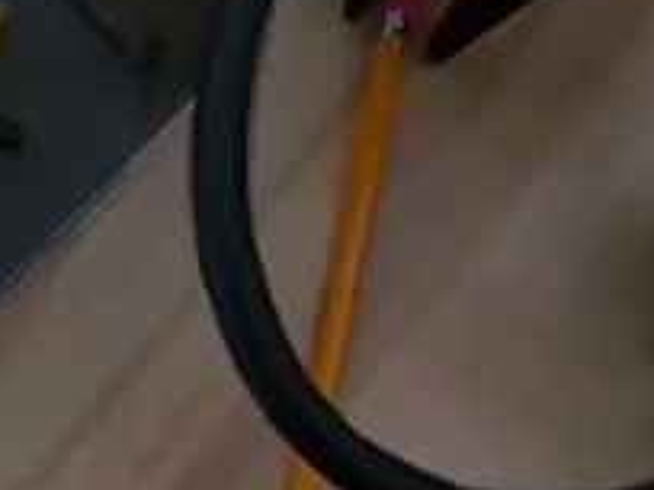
**Estimate, in the real 3D scene, the distance from point (626, 97) to point (367, 4). Answer in mm. Leave out the unit.**
74

**Tell me how far into the scene point (645, 225) sits, measured from the camera. Answer in mm. Leave out the unit.**
289

**Depth reading at point (72, 219), in mm? Leave out the unit.**
261

**Estimate the true distance between point (72, 219) and point (645, 225). Answer in mm. Leave out the unit.**
151

